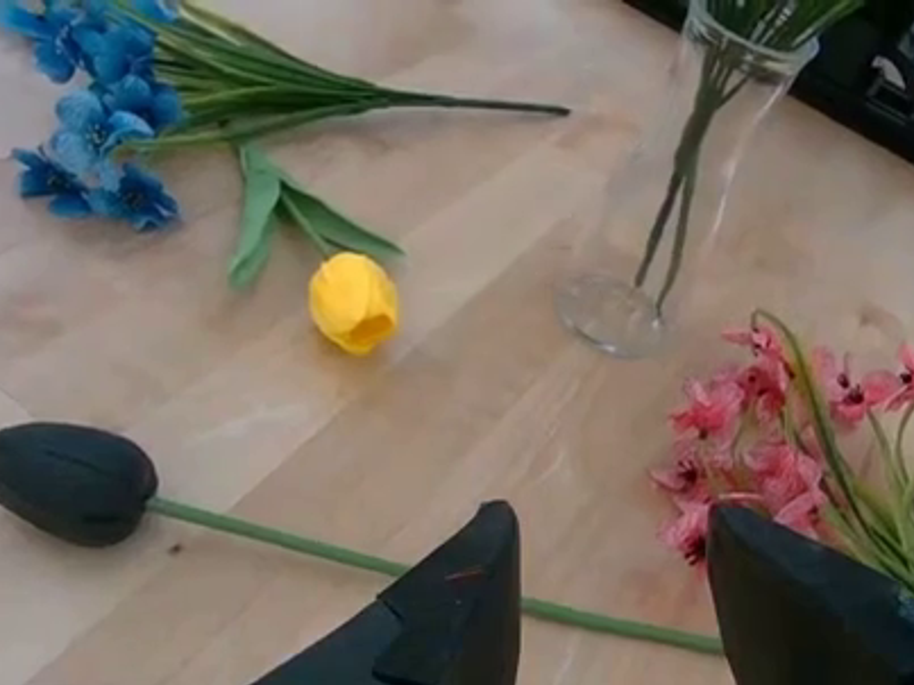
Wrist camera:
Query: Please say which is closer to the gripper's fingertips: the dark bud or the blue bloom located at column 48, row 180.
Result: dark bud
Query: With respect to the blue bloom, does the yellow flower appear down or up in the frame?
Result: down
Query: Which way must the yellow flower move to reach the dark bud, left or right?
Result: left
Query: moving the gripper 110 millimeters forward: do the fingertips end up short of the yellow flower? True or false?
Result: True
